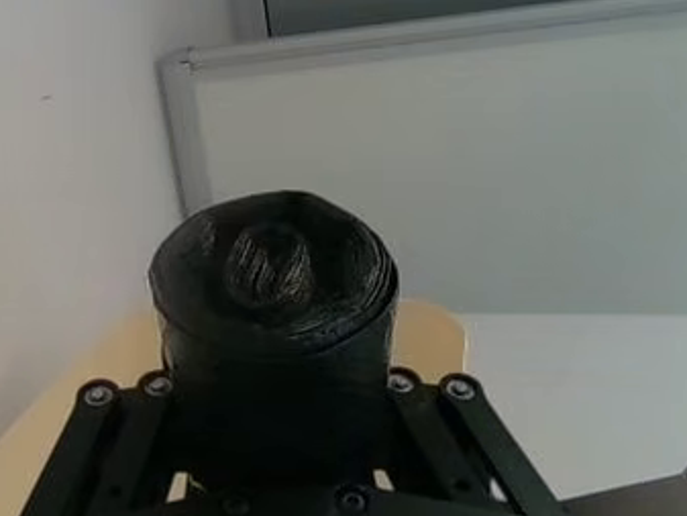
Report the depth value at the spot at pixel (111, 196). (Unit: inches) roughly 28.7 inches
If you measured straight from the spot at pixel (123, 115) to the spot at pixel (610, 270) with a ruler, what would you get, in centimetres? roughly 51.4 centimetres
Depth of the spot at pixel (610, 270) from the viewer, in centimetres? roughly 85.5 centimetres
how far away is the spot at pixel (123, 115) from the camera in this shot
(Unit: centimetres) roughly 75.5 centimetres
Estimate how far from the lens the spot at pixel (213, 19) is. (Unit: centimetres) roughly 100.2 centimetres
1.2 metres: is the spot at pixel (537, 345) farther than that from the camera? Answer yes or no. no
